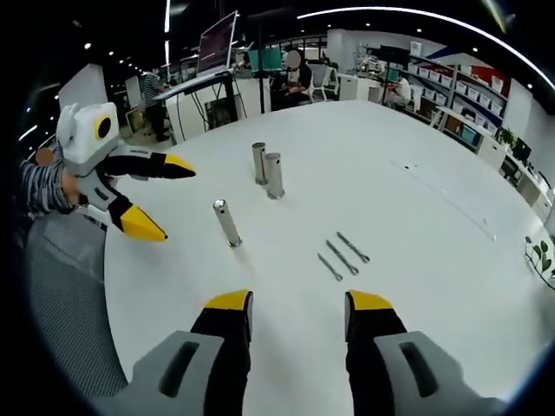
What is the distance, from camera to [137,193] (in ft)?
0.953

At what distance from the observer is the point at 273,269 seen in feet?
0.614

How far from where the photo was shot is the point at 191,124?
162.4cm

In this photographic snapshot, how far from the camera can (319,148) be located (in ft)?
1.220

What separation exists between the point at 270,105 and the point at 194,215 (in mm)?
2224

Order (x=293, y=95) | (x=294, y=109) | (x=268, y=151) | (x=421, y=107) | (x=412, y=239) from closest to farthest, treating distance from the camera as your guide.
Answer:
1. (x=412, y=239)
2. (x=268, y=151)
3. (x=294, y=109)
4. (x=293, y=95)
5. (x=421, y=107)

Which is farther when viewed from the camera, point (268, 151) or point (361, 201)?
point (268, 151)

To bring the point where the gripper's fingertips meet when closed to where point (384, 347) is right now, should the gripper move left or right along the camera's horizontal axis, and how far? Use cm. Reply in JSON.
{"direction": "right", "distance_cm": 3.2}

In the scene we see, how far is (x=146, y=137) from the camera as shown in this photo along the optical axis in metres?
2.802

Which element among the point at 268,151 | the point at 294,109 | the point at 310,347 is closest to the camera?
the point at 310,347

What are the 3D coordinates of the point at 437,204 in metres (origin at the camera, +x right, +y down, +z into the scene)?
(0.268, -0.014, 0.251)

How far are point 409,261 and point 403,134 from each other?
485 mm

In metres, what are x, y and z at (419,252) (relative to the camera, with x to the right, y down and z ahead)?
(0.169, 0.053, 0.190)

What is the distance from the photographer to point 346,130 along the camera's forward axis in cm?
45.8

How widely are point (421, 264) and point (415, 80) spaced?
540.8 cm

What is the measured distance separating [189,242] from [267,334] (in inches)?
5.87

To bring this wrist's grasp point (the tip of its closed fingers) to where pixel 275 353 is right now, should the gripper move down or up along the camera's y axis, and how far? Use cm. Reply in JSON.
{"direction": "down", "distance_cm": 6.3}

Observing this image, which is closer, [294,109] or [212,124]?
[294,109]

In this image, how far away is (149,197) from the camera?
0.280 meters

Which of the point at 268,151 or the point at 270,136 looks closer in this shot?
the point at 268,151

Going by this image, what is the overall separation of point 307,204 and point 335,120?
1.326 feet

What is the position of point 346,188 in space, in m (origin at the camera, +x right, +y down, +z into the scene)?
(0.091, -0.037, 0.278)

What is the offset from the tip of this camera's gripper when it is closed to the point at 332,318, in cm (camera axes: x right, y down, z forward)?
(3.7, 3.9, 2.3)

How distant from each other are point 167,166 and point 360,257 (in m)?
0.258

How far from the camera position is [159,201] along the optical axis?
26.9 cm

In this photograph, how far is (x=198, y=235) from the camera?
0.219 metres

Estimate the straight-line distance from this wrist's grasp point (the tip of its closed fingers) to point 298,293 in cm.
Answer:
4.7
